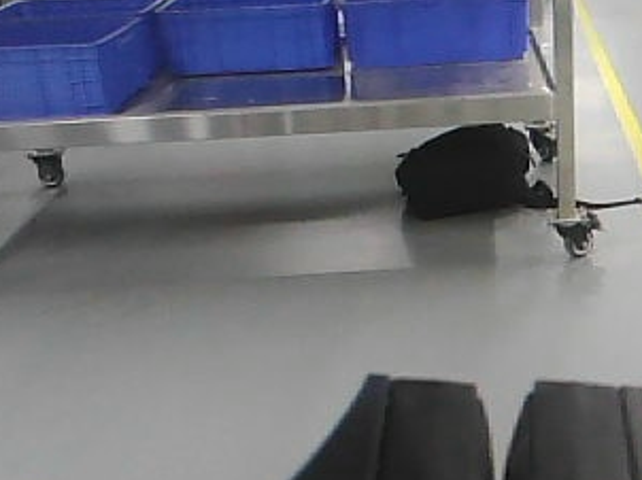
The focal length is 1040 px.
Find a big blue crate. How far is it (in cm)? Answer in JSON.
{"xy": [441, 20], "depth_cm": 249.8}
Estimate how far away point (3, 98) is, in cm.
221.9
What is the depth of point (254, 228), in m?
2.552
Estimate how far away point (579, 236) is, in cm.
230.7
